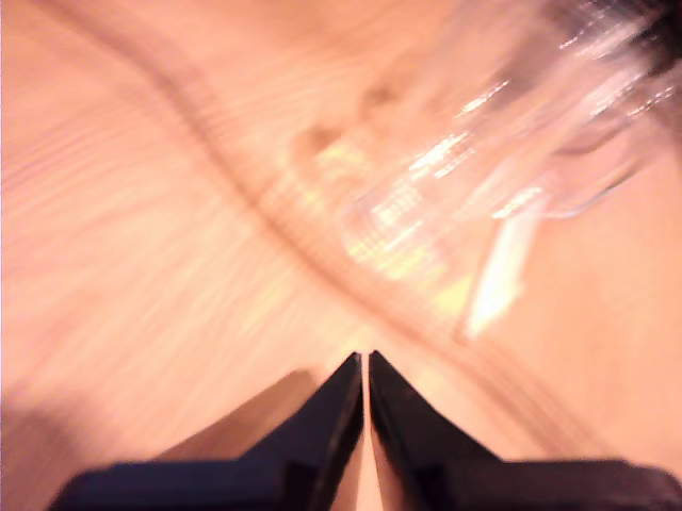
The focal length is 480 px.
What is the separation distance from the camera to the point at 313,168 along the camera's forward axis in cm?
21.3

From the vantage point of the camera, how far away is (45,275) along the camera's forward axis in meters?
0.137

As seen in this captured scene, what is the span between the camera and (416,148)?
0.842ft

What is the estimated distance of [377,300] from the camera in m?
0.182

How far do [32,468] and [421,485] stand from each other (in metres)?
0.093

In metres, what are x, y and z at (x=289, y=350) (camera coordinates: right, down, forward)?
(-0.020, 0.027, 0.154)

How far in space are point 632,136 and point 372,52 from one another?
24.2 cm

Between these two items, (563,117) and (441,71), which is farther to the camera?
(563,117)

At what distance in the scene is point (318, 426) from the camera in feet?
0.299

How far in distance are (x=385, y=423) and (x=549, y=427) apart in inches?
4.29

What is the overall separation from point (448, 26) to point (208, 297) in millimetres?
320

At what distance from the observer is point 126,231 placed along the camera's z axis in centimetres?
15.6

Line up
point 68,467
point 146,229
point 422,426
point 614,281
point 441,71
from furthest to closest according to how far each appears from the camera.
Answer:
point 441,71 > point 614,281 > point 146,229 > point 68,467 > point 422,426

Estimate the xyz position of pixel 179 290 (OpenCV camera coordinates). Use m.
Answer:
(-0.054, 0.008, 0.151)

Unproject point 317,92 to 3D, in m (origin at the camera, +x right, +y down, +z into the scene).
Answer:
(-0.019, -0.090, 0.251)

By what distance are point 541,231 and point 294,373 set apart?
0.557 ft

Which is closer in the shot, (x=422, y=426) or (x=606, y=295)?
(x=422, y=426)

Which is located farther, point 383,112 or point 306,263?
point 383,112

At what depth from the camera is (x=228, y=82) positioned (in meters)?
0.224

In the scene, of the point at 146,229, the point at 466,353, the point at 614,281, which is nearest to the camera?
the point at 146,229

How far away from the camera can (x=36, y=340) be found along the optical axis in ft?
0.415

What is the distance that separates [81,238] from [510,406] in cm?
15.6

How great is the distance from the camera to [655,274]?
11.19 inches
